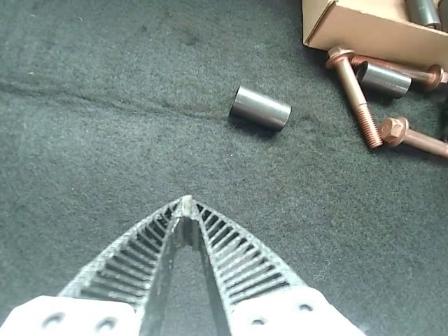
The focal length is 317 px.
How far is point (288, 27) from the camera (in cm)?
23.1
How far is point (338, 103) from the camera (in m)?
0.215
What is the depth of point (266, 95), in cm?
18.8
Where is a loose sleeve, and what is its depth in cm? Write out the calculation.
Pixel: (260, 107)
Edges: (234, 100), (288, 119)
Apparent size = sqrt((288 - 234)^2 + (119 - 100)^2) = 57 px
Actual size ≈ 3.3 cm
Depth = focal length * actual size / apparent size = 317 * 3.3 / 57 = 18.4 cm
